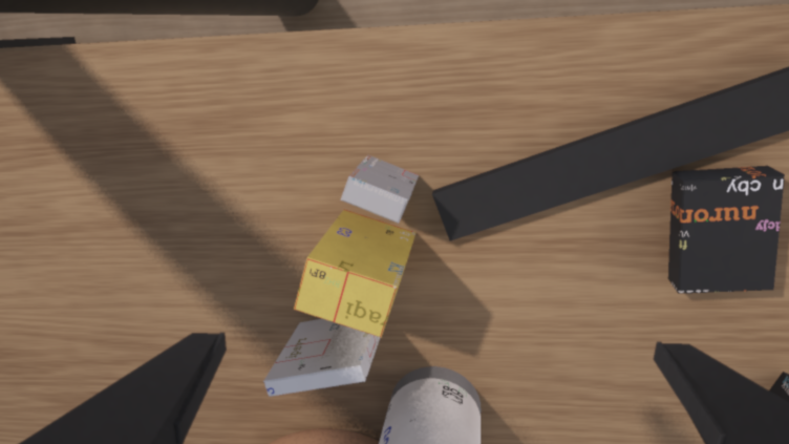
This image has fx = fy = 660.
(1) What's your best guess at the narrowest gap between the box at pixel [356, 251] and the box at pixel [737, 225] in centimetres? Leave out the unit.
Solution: 14.3
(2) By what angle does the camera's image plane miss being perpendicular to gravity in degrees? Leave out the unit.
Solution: 19
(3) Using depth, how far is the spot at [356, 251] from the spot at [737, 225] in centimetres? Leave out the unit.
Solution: 19.8
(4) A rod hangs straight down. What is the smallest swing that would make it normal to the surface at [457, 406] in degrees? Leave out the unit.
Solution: 90
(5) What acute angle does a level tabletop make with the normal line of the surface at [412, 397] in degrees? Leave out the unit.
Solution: 0
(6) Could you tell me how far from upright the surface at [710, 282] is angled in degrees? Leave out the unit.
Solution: 90
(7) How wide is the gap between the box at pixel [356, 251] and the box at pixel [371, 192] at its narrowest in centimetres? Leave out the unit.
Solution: 2.0
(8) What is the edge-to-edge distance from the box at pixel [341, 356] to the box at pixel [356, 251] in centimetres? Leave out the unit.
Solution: 2.5
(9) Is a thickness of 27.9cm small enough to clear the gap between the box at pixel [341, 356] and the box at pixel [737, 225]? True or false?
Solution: false
